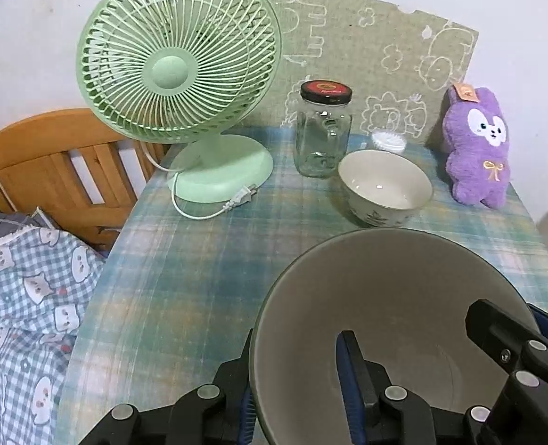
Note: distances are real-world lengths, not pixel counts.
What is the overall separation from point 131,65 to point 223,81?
9.5 centimetres

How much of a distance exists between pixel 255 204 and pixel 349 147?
21.5 centimetres

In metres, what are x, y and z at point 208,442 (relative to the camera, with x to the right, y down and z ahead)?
(-0.018, 0.054, 0.055)

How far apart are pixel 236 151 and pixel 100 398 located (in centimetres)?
40.2

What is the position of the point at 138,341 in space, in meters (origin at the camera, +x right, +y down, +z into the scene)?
(-0.149, 0.122, 0.267)

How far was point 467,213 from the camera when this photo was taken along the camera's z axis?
0.40 metres

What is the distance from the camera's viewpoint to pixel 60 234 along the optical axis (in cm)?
66.7

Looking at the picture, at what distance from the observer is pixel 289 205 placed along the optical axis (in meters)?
0.41

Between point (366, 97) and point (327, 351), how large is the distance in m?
0.48

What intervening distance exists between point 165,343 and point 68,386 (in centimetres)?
13.8

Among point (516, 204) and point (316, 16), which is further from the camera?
point (516, 204)

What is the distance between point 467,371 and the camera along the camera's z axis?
0.343 feet

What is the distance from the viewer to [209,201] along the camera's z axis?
41.1 centimetres

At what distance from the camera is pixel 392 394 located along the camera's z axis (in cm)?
6.3

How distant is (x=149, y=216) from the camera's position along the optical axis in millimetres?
399

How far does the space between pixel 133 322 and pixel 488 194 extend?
552 millimetres

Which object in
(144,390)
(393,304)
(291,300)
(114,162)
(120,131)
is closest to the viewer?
(291,300)

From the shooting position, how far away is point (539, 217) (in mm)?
576

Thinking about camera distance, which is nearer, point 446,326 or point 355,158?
point 446,326

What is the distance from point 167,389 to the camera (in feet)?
0.76

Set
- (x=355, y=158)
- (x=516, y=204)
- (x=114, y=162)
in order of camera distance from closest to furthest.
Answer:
(x=355, y=158)
(x=516, y=204)
(x=114, y=162)

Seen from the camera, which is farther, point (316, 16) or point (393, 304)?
point (316, 16)

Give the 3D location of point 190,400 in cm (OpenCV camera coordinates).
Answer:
(-2.4, 4.7, 6.5)
